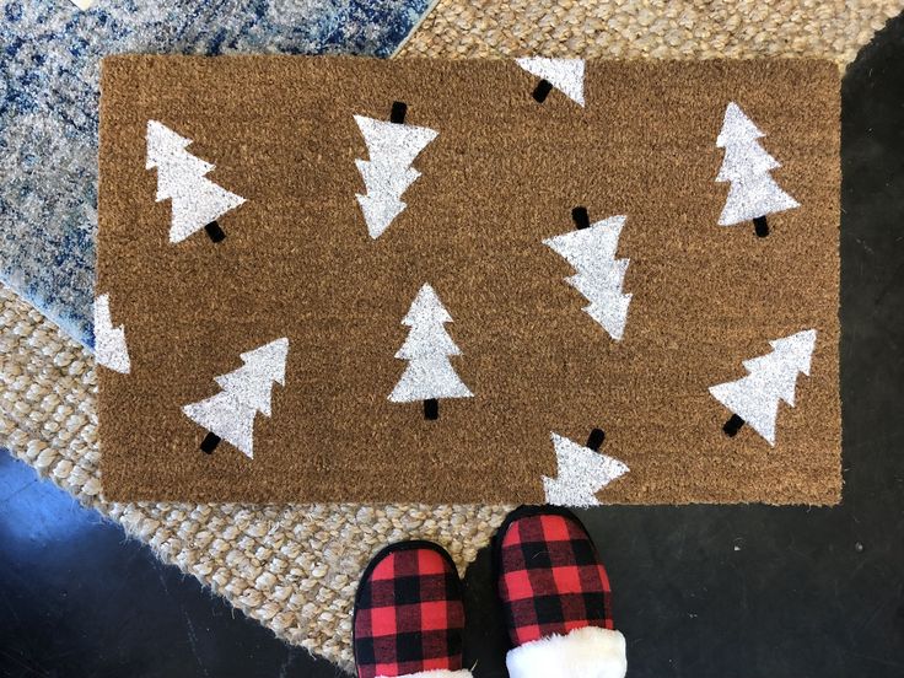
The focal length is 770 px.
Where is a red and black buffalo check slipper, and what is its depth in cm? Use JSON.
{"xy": [555, 598], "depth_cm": 79.4}
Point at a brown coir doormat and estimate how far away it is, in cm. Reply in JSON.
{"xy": [471, 284], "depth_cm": 76.9}
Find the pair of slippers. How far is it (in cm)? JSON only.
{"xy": [527, 600], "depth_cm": 79.4}
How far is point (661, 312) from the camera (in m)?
0.772
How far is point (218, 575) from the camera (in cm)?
80.3
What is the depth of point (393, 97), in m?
0.769
